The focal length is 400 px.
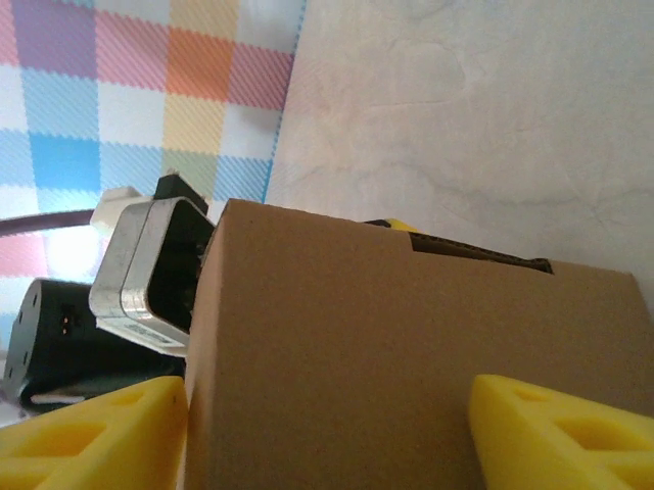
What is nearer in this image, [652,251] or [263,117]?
[652,251]

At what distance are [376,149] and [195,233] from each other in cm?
23.1

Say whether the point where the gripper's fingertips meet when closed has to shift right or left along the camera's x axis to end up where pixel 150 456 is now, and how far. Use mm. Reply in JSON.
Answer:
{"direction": "left", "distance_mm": 34}

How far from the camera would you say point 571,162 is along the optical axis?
181 mm

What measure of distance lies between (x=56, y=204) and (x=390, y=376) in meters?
0.69

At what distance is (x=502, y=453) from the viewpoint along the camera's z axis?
0.08 m

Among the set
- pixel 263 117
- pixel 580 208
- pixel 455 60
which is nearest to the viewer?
pixel 580 208

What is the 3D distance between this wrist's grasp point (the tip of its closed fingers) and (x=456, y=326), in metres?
0.04

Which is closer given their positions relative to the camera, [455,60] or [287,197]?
[455,60]

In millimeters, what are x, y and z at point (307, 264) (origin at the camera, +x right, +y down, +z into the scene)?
(-4, 4, 95)

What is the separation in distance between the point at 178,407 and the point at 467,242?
196 millimetres

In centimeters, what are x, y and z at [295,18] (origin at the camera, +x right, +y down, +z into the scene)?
(-3.8, -32.8, 57.5)

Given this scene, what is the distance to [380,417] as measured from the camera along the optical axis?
0.08 metres

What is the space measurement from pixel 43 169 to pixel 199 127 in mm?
237

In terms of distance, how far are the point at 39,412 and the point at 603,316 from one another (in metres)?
0.23

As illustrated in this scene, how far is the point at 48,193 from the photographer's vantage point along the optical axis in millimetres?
612

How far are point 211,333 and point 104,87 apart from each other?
1.948 ft

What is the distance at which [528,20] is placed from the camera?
0.20 metres

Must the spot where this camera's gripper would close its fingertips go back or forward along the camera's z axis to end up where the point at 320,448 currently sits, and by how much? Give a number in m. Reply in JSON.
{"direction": "back", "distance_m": 0.018}

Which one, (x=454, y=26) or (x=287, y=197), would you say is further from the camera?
(x=287, y=197)

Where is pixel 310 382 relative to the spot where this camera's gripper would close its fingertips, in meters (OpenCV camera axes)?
(-0.004, -0.007, -0.010)

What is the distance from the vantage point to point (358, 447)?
0.08 metres

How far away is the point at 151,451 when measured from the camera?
0.08 metres

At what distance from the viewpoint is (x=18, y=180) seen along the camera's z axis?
1.925ft

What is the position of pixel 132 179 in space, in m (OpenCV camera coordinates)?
(-0.304, -0.108, 0.639)

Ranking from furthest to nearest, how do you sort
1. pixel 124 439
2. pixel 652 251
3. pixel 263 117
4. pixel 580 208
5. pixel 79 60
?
1. pixel 263 117
2. pixel 79 60
3. pixel 580 208
4. pixel 652 251
5. pixel 124 439

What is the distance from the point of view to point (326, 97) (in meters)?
0.44
